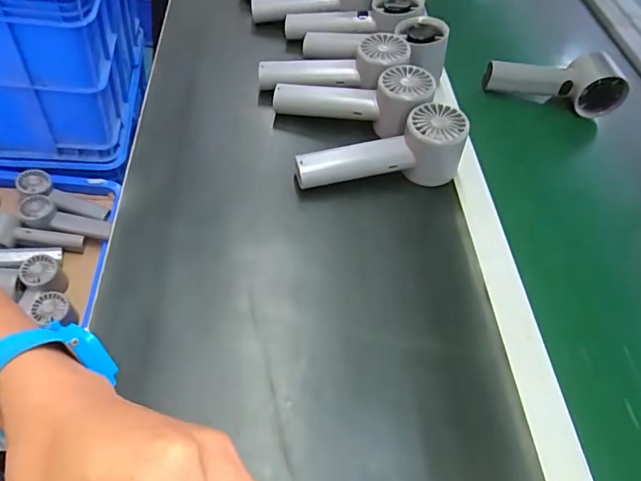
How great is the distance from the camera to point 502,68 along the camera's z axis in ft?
1.819

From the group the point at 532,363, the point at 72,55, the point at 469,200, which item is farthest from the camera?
the point at 72,55

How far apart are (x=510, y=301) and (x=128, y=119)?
917 millimetres

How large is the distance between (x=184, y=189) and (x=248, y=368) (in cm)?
18.8

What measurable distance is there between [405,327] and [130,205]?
256 millimetres

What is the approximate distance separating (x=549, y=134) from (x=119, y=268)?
52.9 cm

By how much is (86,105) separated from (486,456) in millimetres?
833

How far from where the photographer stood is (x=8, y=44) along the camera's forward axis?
0.717 meters

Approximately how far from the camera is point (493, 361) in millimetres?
357

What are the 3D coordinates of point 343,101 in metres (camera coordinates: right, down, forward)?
(0.023, -0.140, 0.476)

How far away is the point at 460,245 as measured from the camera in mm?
419

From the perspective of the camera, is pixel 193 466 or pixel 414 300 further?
pixel 414 300

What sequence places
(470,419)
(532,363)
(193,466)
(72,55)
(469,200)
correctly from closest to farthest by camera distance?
(193,466) → (470,419) → (532,363) → (469,200) → (72,55)

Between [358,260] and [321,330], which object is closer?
[321,330]

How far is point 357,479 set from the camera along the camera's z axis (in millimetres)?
297

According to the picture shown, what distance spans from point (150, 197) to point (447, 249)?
10.54 inches

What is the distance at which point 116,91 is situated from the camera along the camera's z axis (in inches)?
37.44

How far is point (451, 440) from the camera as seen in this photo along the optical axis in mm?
314

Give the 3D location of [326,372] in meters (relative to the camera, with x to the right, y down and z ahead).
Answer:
(0.005, 0.094, 0.335)

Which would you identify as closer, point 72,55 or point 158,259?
point 158,259

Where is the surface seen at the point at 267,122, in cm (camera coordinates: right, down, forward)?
(-5.6, -12.5, 49.8)

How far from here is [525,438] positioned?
32.2cm

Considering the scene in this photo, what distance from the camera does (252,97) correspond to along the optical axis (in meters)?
0.510
